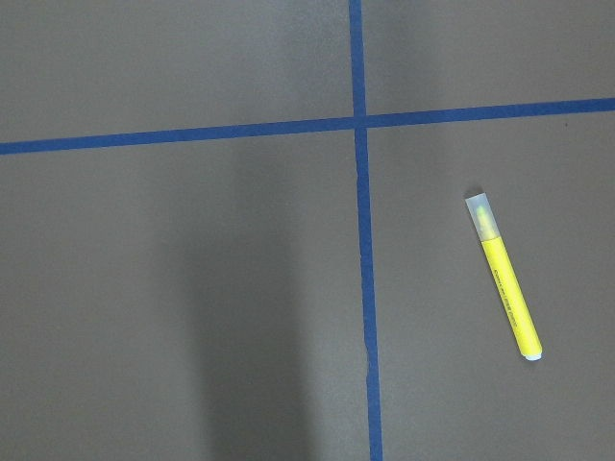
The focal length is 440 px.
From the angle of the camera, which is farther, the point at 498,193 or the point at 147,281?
the point at 147,281

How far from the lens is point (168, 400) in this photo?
37.4 cm

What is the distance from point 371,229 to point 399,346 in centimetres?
9.8

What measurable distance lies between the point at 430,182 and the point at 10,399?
15.97 inches

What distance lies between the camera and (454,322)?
1.166 feet

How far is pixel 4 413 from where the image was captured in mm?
386

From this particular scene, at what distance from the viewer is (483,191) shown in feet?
1.158

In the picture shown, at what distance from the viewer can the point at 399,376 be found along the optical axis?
35.9cm

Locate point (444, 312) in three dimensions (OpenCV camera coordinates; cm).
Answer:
(11.0, 6.7, 35.6)

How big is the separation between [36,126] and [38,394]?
23.3cm

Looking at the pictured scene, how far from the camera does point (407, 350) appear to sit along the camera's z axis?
0.358m

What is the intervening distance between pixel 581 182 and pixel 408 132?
14.0 centimetres

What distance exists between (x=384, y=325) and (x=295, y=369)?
8.2 centimetres

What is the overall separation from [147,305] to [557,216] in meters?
0.342

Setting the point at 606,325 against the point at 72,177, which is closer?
the point at 606,325

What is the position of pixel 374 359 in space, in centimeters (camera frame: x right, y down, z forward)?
(5.4, 10.7, 36.0)

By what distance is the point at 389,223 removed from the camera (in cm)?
35.9

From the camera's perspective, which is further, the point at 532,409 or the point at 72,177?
the point at 72,177

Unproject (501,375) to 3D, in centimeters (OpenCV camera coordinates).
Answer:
(15.4, 11.7, 35.3)

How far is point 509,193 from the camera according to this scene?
351 mm

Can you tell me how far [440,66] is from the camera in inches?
13.98
